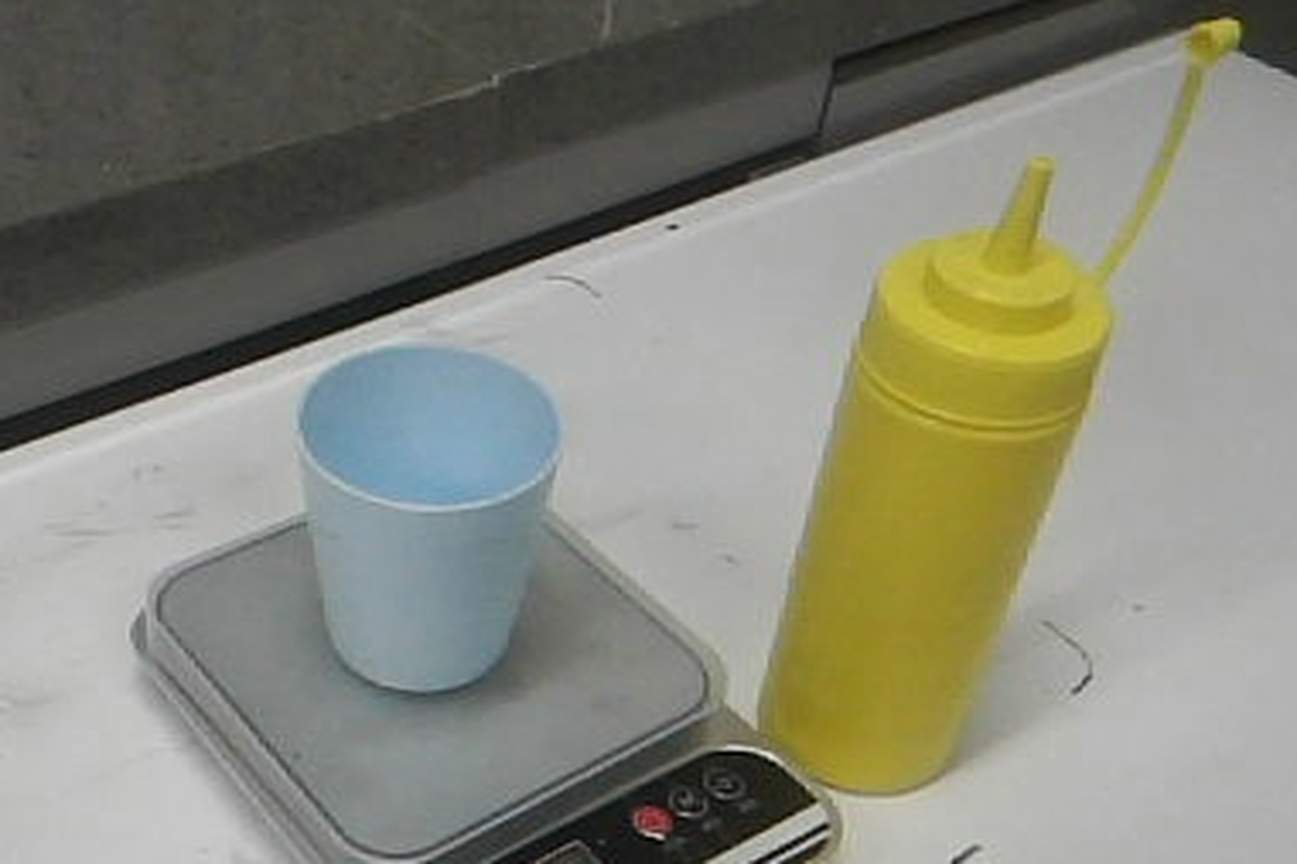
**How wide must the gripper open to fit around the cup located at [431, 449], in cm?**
6.4 cm

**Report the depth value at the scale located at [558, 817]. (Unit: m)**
About 0.490 m.

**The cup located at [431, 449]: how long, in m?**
Looks like 0.101 m.

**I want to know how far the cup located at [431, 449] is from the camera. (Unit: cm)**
Somewhere near 50.2 cm.

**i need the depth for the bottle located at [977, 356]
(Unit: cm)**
Looks like 42.0 cm.

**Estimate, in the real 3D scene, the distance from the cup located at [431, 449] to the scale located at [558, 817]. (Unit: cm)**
About 11.6 cm, straight-line.

